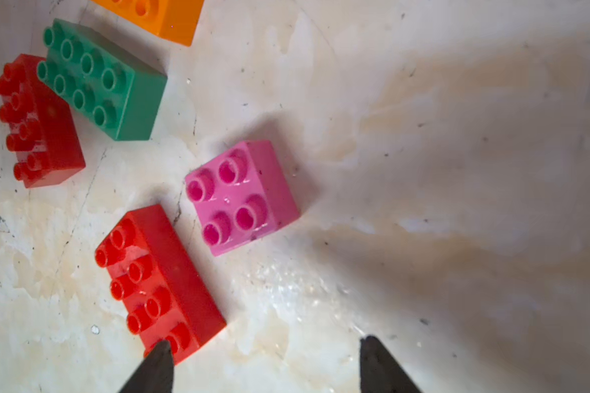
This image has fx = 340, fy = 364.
Would moving the gripper 0.04 m in its pointing direction leave it still before the red brick? Reply YES or NO.
YES
Would moving the gripper 0.06 m in its pointing direction leave it still before the pink square? Reply YES or NO.
NO
Where's the red brick relative to the claw, left or right?
left
How far across, left or right, is the pink square from the jaws?
0.007 m to the left
Am I supposed to move up or down in my camera frame to point at the pink square?
up
